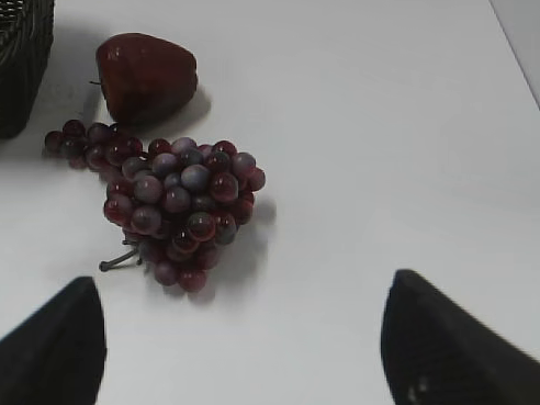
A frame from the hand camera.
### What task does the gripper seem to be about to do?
It seems to be getting ready to pick up fruit from the table.

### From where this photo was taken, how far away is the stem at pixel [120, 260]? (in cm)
~38.3 cm.

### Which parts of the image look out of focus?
The dark gripper fingers at the bottom are blurry, while the rest is fairly clear.

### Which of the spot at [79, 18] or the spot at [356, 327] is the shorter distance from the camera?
The spot at [356, 327].

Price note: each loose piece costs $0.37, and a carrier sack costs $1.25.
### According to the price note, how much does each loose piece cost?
$0.37

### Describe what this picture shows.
A bunch of dark red grapes and a dark red apple-like fruit lie on a pale surface, with part of a dark woven object at the top left and two blurry dark gripper fingers at the bottom.

